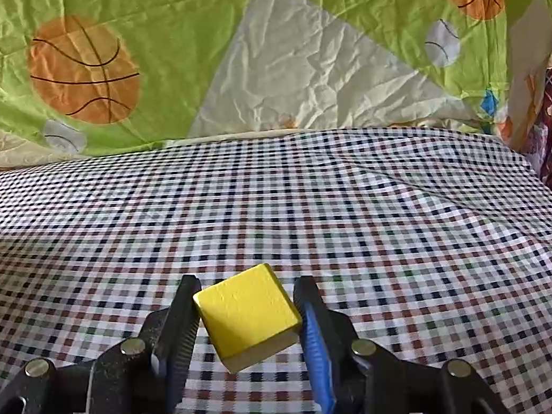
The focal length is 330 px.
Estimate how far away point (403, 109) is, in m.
0.401
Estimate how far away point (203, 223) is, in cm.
28.4
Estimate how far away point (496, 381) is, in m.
0.123
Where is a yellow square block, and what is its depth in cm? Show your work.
Pixel: (251, 320)
Edges: (209, 335), (289, 298)
Apparent span = sqrt((289 - 209)^2 + (335 - 298)^2) = 88 px
Physical span ≈ 2.8 cm
Depth = focal length * physical span / apparent span = 330 * 2.8 / 88 = 10.5 cm
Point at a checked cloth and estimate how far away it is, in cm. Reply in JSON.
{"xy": [434, 236], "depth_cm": 24.1}
